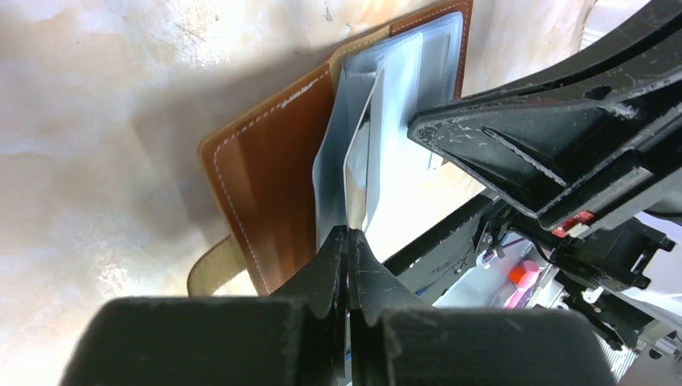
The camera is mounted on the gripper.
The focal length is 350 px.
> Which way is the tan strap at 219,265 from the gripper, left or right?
left
